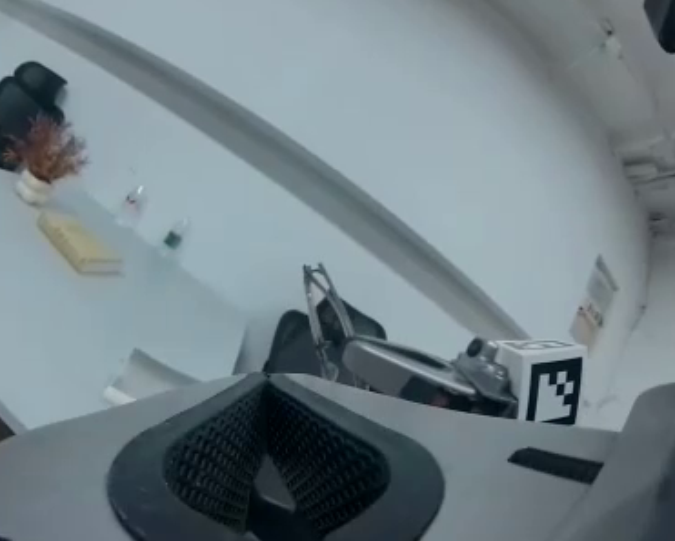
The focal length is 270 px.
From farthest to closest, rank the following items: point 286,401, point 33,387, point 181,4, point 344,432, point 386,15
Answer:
point 386,15, point 181,4, point 33,387, point 286,401, point 344,432

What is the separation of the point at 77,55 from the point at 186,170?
3.419 ft

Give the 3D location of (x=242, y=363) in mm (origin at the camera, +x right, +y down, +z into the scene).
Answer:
(-412, 434, 1182)

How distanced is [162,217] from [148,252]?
7.75 inches

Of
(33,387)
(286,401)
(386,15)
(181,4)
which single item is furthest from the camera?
(386,15)

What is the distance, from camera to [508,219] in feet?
4.330

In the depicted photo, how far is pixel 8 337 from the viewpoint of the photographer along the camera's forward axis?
7.84 inches

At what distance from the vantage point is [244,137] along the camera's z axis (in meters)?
1.097

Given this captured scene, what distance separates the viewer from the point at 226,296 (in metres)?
1.137

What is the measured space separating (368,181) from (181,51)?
100.8 centimetres

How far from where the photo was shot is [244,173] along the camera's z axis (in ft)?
3.650

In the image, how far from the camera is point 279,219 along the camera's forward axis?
1.172m

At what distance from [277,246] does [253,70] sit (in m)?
0.782

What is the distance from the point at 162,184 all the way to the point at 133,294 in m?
0.673

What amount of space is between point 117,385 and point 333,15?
5.196ft

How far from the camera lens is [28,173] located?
424 mm

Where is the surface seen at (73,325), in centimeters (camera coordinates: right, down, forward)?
(-44.1, 11.1, 33.3)

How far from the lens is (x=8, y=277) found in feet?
0.841

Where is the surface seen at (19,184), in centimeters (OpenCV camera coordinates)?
(-88.1, -22.8, 42.0)

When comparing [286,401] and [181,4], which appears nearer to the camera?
[286,401]

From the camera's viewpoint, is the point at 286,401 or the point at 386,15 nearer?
the point at 286,401

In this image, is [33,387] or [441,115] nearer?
[33,387]

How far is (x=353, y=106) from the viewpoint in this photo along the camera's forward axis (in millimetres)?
1070
